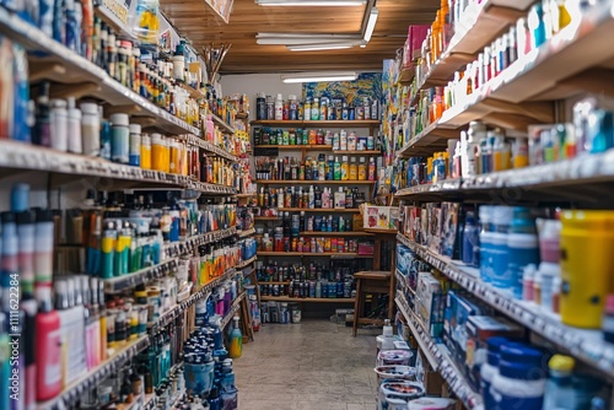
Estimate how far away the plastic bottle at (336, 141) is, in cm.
890.6
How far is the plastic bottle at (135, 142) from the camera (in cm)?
289.6
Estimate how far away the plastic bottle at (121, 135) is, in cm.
268.0
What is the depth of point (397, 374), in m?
4.102
